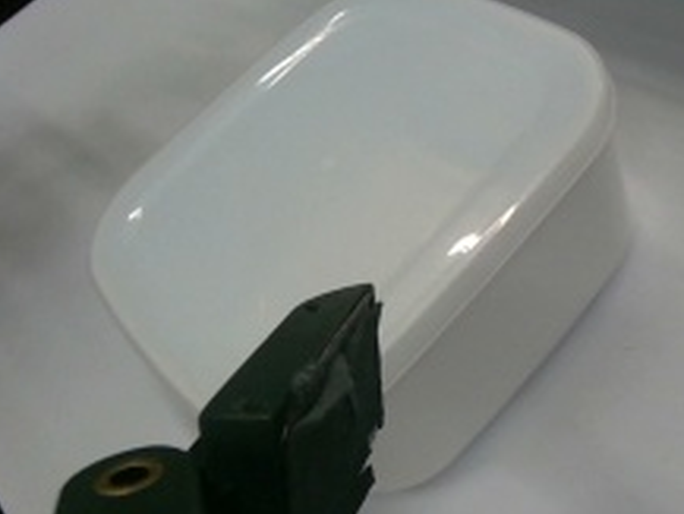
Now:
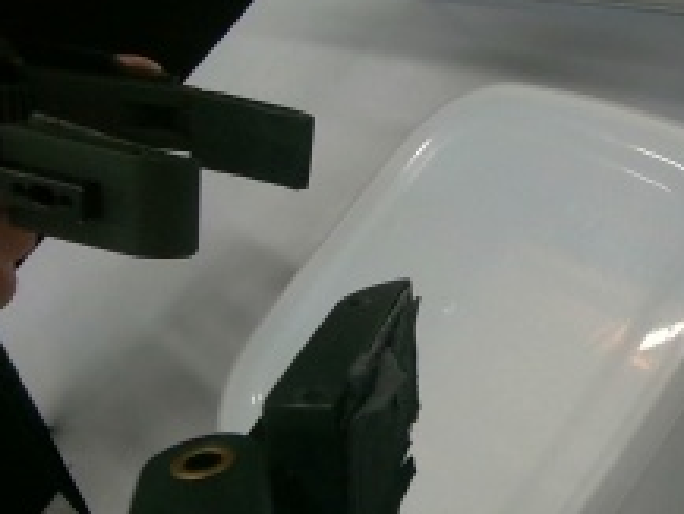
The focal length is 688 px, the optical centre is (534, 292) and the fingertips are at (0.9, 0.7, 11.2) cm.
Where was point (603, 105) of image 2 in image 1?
[489, 4]
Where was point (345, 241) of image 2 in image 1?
[227, 108]
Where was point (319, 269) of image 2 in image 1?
[197, 133]
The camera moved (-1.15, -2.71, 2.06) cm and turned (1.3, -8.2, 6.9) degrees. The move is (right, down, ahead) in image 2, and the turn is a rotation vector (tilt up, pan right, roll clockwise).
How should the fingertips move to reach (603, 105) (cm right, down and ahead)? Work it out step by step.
Match in image 1: (489, 4)
Lens distortion: small
With the camera's turn undone = (489, 4) rotated by (-1.3, 8.2, -6.9) degrees = (554, 24)
Disparity in y = 24 - 105 = -81 px
Pixels from centre = 24 - 292 = -268 px
Depth = (focal length * move down - pixels from centre * move ahead) / disparity = (688 * (-2.71) - (-268) * 2.06) / (-81) = (-1864.48 - (-552.08)) / (-81) = -1312.4 / (-81) = 16.2 cm
Right of the camera = (x - centre x) * depth / focal length = (603 - 534) * 16.2 / 688 = 1.6 cm
Down from the camera = (y - centre y) * depth / focal length = (105 - 292) * 16.2 / 688 = -4.4 cm
From the fingertips = (right, down, depth) - fingertips = (1.6, -4.4, 16.2) - (0.9, 0.7, 11.2) = (0.7, -5.1, 5.0) cm
Between the fingers? no
